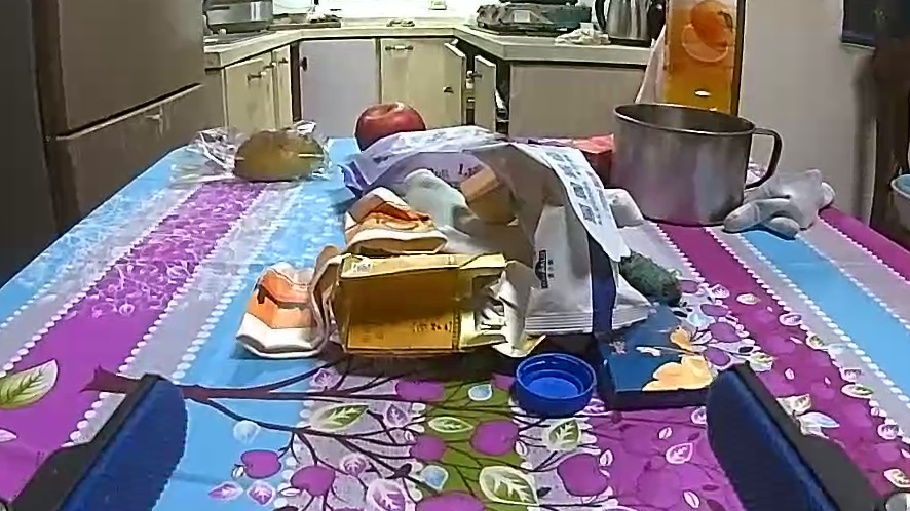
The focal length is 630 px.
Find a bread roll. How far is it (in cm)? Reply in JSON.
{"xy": [278, 155], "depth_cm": 65.7}
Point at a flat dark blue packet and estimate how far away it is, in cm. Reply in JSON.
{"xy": [655, 376], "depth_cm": 29.0}
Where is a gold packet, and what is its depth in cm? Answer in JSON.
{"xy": [417, 316], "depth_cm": 31.4}
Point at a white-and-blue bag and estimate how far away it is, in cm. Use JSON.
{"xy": [573, 247], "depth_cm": 32.1}
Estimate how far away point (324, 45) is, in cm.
312.4
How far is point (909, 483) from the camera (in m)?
0.21
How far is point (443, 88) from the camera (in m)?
3.15
